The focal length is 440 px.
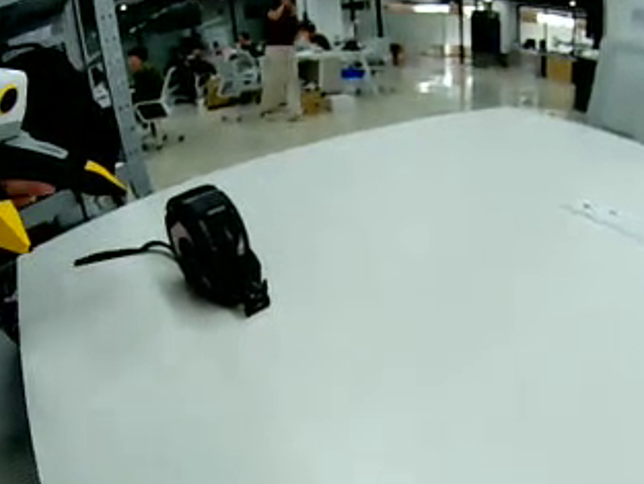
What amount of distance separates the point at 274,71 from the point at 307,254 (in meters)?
4.310

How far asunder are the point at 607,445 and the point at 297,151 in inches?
24.31

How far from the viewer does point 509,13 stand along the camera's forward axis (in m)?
5.220

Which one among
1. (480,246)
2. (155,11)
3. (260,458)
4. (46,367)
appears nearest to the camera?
(260,458)

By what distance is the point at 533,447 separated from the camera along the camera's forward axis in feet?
0.638

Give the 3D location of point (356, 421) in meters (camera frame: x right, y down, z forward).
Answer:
(0.019, 0.098, 0.225)

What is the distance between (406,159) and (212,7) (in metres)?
5.940

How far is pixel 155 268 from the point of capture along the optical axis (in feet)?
1.333

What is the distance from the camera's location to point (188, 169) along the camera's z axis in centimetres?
303.3

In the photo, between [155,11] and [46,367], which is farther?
[155,11]

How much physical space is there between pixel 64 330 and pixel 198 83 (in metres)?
5.487

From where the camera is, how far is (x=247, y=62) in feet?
16.545

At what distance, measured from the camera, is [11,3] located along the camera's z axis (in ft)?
2.205

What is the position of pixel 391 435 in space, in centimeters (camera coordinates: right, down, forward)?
(3.8, 10.2, 21.3)

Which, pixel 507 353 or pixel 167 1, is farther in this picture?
pixel 167 1

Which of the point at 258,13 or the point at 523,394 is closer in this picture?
the point at 523,394

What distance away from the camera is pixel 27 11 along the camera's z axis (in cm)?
90.5

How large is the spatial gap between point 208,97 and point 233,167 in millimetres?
4847

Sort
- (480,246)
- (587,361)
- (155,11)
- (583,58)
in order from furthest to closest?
(155,11) → (583,58) → (480,246) → (587,361)

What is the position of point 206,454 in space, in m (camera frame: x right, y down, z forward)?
(-0.064, 0.113, 0.211)

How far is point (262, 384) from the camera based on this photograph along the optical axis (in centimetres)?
25.7

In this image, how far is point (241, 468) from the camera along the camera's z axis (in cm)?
20.1
